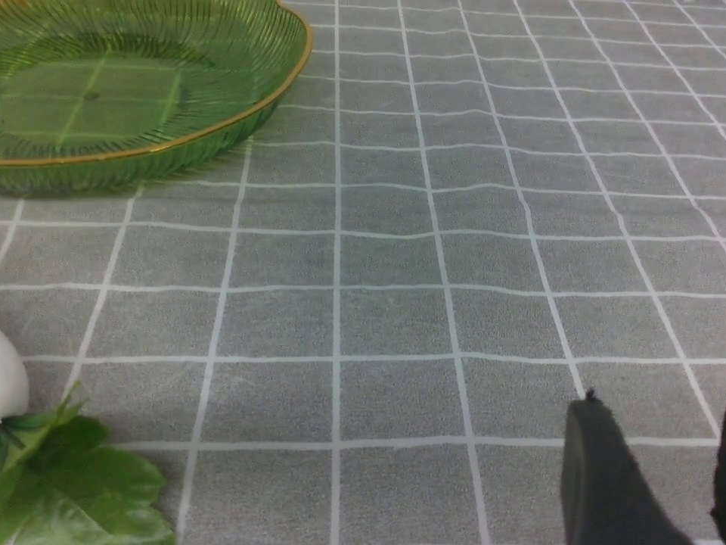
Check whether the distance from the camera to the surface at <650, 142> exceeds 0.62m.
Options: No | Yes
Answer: No
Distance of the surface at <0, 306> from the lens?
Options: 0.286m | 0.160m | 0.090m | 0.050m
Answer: 0.286m
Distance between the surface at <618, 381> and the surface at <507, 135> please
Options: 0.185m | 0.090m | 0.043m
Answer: 0.185m
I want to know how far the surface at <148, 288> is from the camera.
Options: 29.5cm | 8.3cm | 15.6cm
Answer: 29.5cm
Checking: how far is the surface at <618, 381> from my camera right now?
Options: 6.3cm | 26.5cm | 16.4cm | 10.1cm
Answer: 26.5cm
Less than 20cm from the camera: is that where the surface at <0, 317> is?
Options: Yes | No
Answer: No
